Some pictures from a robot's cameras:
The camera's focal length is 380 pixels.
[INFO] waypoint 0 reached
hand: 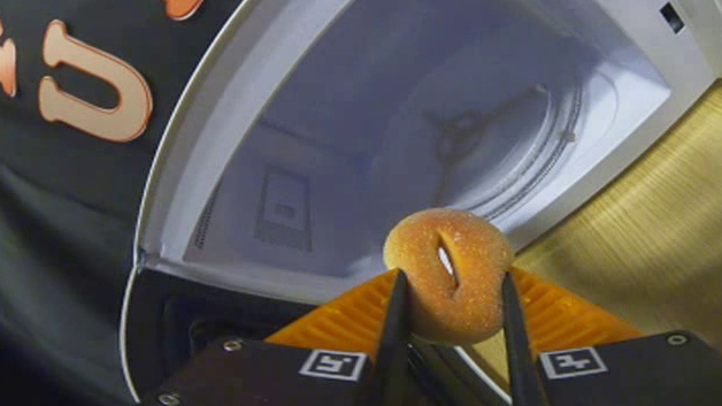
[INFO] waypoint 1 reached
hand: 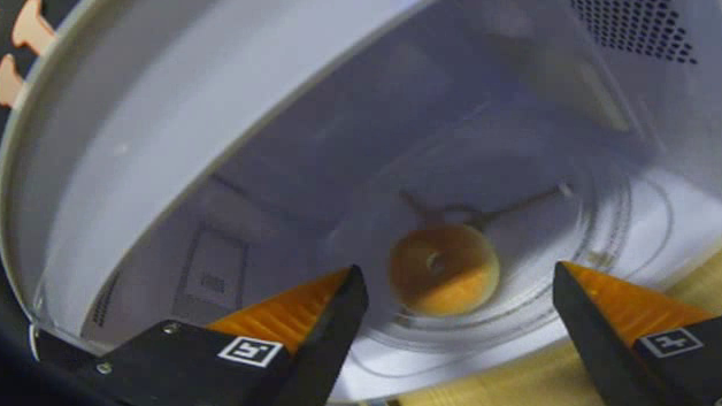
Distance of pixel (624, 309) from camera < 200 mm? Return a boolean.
True
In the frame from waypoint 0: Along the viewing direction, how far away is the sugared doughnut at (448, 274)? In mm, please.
141 mm.
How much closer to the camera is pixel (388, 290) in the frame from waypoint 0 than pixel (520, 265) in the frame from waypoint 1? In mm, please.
69 mm.
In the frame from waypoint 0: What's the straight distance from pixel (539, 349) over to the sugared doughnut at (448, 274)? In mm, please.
59 mm.
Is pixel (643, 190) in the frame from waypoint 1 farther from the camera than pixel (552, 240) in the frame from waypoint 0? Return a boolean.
False
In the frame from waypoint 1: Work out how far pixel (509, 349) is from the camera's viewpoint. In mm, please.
178 mm.
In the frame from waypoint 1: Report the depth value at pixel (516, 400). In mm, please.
185 mm.
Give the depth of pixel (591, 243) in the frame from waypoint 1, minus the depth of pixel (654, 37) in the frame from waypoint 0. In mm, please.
51 mm.
